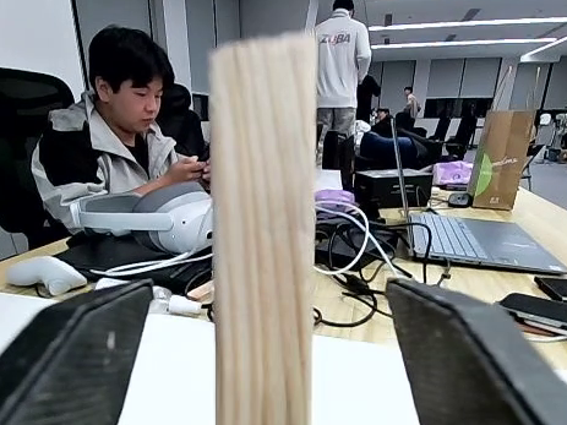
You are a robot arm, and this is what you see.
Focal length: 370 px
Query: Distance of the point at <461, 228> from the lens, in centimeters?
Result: 85.9 centimeters.
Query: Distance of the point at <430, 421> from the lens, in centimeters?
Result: 7.5 centimeters.
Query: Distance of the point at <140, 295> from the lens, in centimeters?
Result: 9.0 centimeters.
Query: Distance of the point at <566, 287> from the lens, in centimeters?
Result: 56.1 centimeters.
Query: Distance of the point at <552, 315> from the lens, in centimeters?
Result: 45.7 centimeters.
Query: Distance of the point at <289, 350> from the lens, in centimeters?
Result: 6.9 centimeters.
